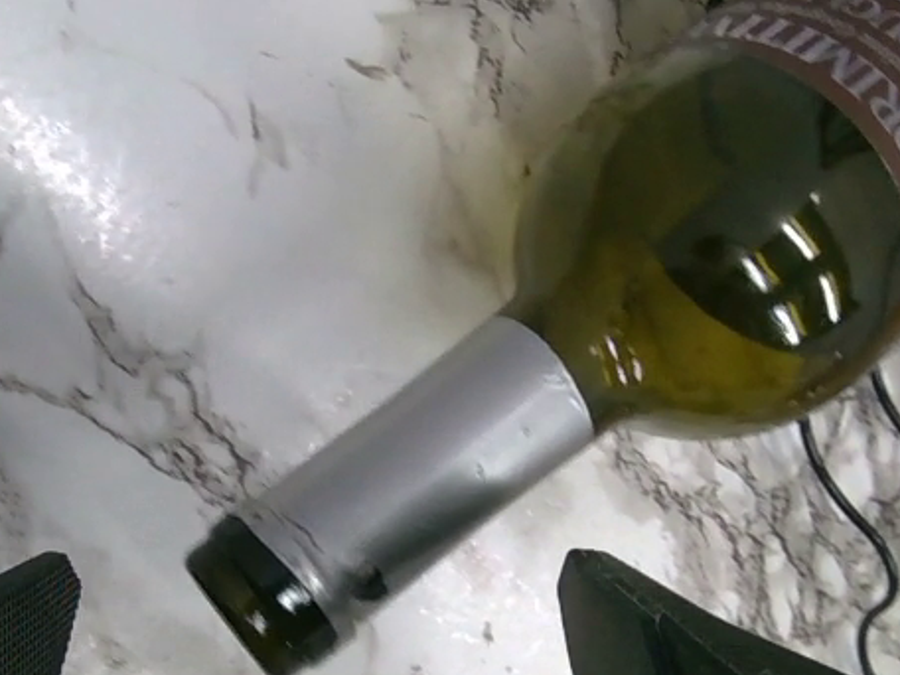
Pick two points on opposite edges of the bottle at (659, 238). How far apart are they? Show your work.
Actual span ≈ 6.5 cm
Endpoints: (573, 123), (793, 417)
Span in the image = √((793 - 573)² + (417 - 123)²) = 367 px
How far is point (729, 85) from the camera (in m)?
0.141
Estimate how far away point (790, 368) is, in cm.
14.4
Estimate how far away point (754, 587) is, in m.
0.270
